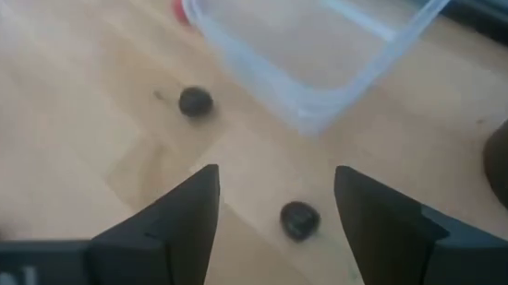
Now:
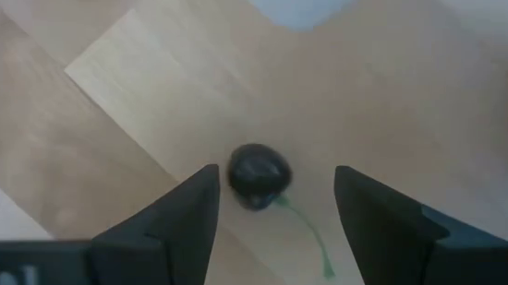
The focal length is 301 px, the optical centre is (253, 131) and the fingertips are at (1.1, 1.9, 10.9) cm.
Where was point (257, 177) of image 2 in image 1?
[298, 218]
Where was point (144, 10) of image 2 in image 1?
[231, 134]
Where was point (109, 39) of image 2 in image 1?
[212, 151]
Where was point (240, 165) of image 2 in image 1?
[287, 213]
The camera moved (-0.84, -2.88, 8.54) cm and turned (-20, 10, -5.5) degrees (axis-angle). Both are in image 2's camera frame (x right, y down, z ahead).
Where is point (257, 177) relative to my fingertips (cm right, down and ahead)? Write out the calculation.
Same point in image 1: (298, 218)
Lens distortion: small
Without the rotation = (298, 218) rotated by (20, -10, 5.5) degrees = (241, 111)
Parallax in y = 111 − 177 = -66 px
Pixels from centre = 111 − 131 = -20 px
Depth = (focal length × move down − pixels from centre × move ahead) / parallax = (301 × (-2.88) − (-20) × 8.54) / (-66) = (-866.88 − (-170.8)) / (-66) = -696.08 / (-66) = 10.5 cm
Right of the camera = (x − centre x) × depth / focal length = (257 − 253) × 10.5 / 301 = 0.1 cm
Down from the camera = (y − centre y) × depth / focal length = (177 − 131) × 10.5 / 301 = 1.6 cm
From the fingertips = (right, down, depth) − fingertips = (0.1, 1.6, 10.5) − (1.1, 1.9, 10.9) = (-1.0, -0.3, -0.4) cm
Between the fingers? yes
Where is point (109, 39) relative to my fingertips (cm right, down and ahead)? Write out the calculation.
Same point in image 1: (212, 151)
Lens distortion: small
Without the rotation = (212, 151) rotated by (20, -10, 5.5) degrees = (157, 35)
Parallax in x = 157 − 109 = 48 px
Pixels from centre = 157 − 253 = -96 px
Depth = (focal length × move right − pixels from centre × move ahead) / parallax = (301 × (-0.84) − (-96) × 8.54) / 48 = (-252.84 − (-819.84)) / 48 = 567 / 48 = 11.8 cm
Right of the camera = (x − centre x) × depth / focal length = (109 − 253) × 11.8 / 301 = -5.6 cm
Down from the camera = (y − centre y) × depth / focal length = (39 − 131) × 11.8 / 301 = -3.6 cm
From the fingertips = (right, down, depth) − fingertips = (-5.6, -3.6, 11.8) − (1.1, 1.9, 10.9) = (-6.7, -5.5, 0.9) cm
Between the fingers? no
